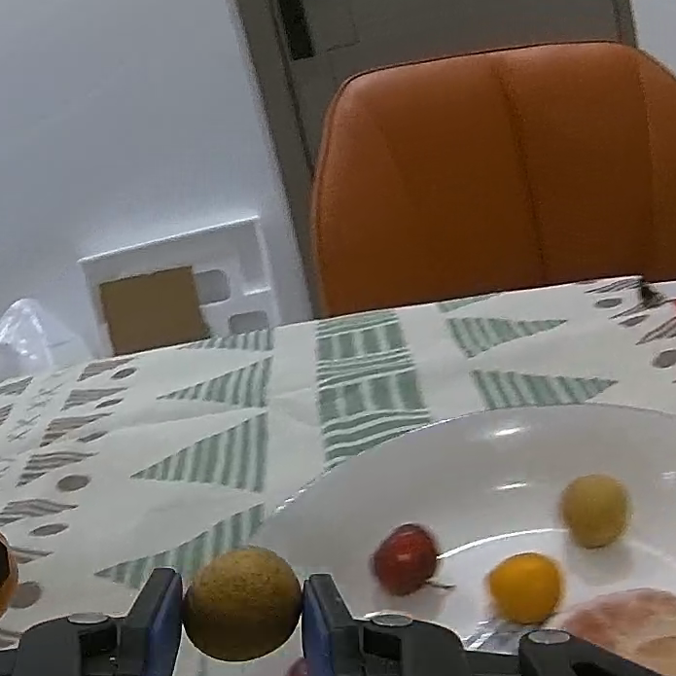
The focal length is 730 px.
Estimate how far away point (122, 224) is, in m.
1.755
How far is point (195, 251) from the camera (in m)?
1.736
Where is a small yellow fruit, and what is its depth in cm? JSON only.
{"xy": [525, 586], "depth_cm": 22.4}
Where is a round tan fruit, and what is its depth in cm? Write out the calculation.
Position in the image: (244, 598)
Edges: (242, 549), (242, 660)
Span in pixels = 660 − 549 = 111 px
Physical span ≈ 2.1 cm
Depth = focal length × physical span / span in pixels = 730 × 2.1 / 111 = 13.8 cm
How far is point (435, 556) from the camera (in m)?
0.251
